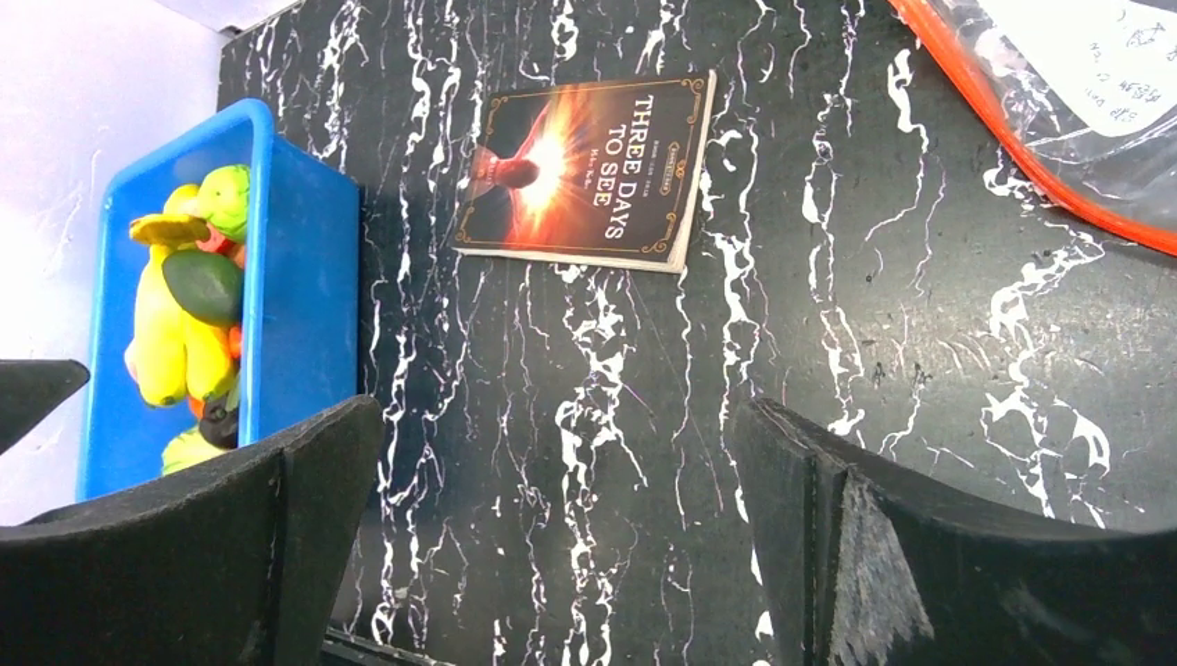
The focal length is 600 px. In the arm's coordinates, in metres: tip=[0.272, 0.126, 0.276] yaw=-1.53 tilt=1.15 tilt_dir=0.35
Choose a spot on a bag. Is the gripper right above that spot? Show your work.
Bag: pixel (1061, 65)
Where the gripper would land: (803, 429)
Gap right in the picture ~ 0.140 m
Gap up in the picture ~ 0.162 m
Picture right, in the arm's axes = (cos(yaw), sin(yaw)) = (cos(-1.53), sin(-1.53)) = (0.041, -0.999)
Picture up, in the arm's axes = (-sin(yaw), cos(yaw)) = (0.999, 0.041)
Move = gap right * picture right + gap up * picture up = 0.140 * (0.041, -0.999) + 0.162 * (0.999, 0.041) = (0.168, -0.133) m
Goal = tip + move = (0.272, 0.126) + (0.168, -0.133) = (0.440, -0.007) m
Length of the move = sqrt(0.168**2 + (-0.133)**2) = 0.214 m
Lined up (within 0.02 m)? 0.214 >= 0.02, so no
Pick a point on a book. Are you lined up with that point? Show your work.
Book: pixel (586, 163)
Where the gripper would land: (803, 429)
Gap right in the picture ~ -0.143 m
Gap up in the picture ~ 0.204 m
Picture right, in the arm's axes = (cos(yaw), sin(yaw)) = (cos(-1.53), sin(-1.53)) = (0.041, -0.999)
Picture up, in the arm's axes = (-sin(yaw), cos(yaw)) = (0.999, 0.041)
Move = gap right * picture right + gap up * picture up = -0.143 * (0.041, -0.999) + 0.204 * (0.999, 0.041) = (0.198, 0.151) m
Goal = tip + move = (0.272, 0.126) + (0.198, 0.151) = (0.470, 0.277) m
Length of the move = sqrt(0.198**2 + 0.151**2) = 0.249 m
Lined up (within 0.02 m)? 0.249 >= 0.02, so no
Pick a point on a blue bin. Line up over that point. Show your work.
Blue bin: pixel (300, 325)
Where the gripper would land: (803, 429)
Gap right in the picture ~ -0.396 m
Gap up in the picture ~ 0.095 m
Picture right, in the arm's axes = (cos(yaw), sin(yaw)) = (cos(-1.53), sin(-1.53)) = (0.041, -0.999)
Picture up, in the arm's axes = (-sin(yaw), cos(yaw)) = (0.999, 0.041)
Move = gap right * picture right + gap up * picture up = -0.396 * (0.041, -0.999) + 0.095 * (0.999, 0.041) = (0.079, 0.399) m
Goal = tip + move = (0.272, 0.126) + (0.079, 0.399) = (0.351, 0.525) m
Length of the move = sqrt(0.079**2 + 0.399**2) = 0.407 m
Lined up to begin with (within 0.02 m)? 0.407 >= 0.02, so no
